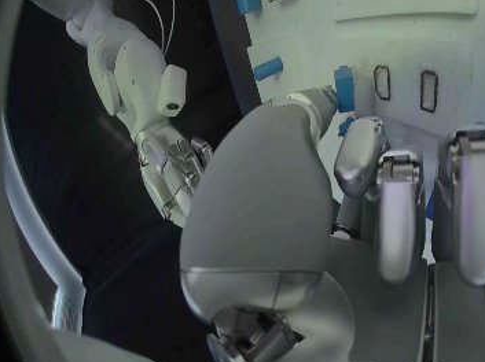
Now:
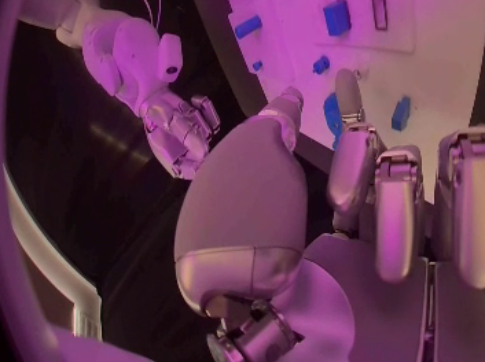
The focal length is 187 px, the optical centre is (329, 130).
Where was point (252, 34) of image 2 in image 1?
[271, 77]
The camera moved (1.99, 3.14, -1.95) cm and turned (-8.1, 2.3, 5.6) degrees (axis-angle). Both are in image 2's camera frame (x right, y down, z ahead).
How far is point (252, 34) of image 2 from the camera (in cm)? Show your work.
Match in image 1: (271, 77)
Lens distortion: too large to triangulate
Depth ≈ 27.1 cm
